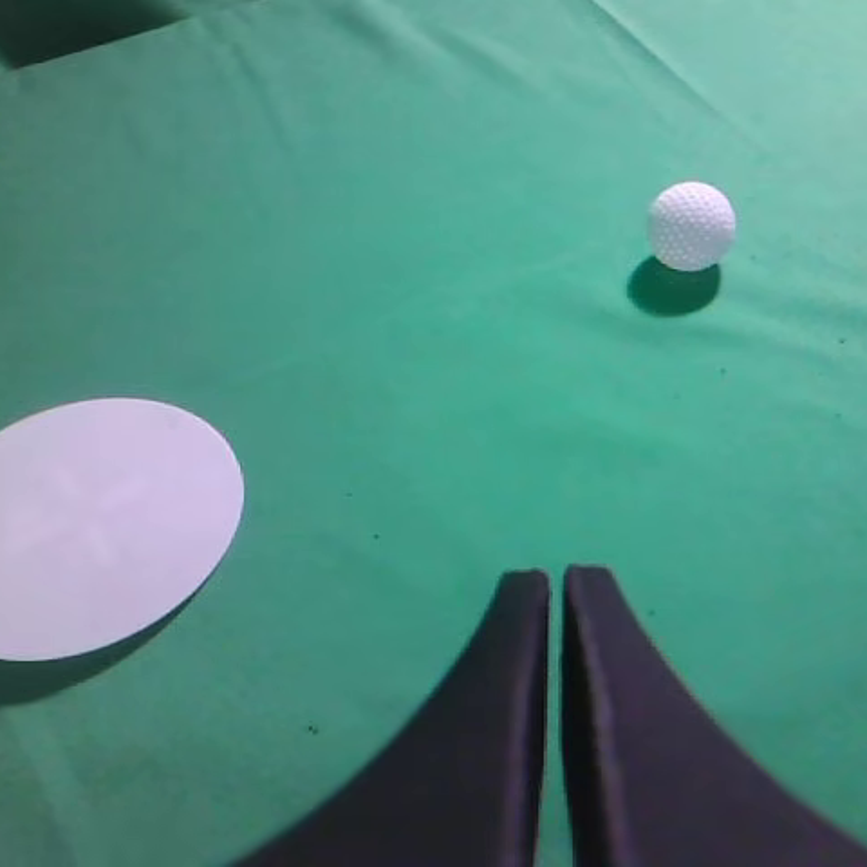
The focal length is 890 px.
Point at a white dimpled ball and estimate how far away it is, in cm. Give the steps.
Position in the image: (690, 215)
Edges: (649, 226), (736, 226)
Apparent size = 736 − 649 = 87 px
Real size ≈ 3.7 cm
Distance = focal length × real size / apparent size = 890 × 3.7 / 87 = 37.9 cm
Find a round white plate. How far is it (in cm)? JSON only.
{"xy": [103, 504], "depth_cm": 34.7}
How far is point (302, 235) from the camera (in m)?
0.455
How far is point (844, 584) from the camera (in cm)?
30.7
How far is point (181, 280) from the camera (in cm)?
44.0
